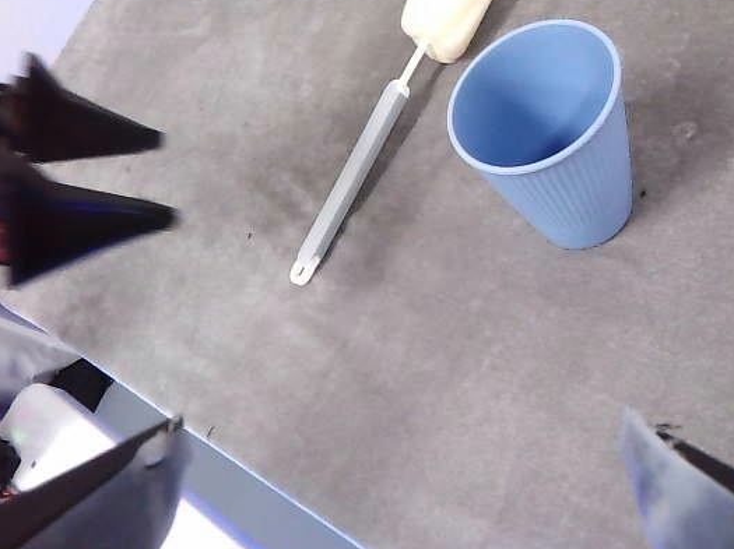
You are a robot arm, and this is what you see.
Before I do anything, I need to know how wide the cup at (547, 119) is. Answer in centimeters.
8.0
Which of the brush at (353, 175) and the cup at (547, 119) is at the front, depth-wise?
cup
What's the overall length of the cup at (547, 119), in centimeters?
11.6
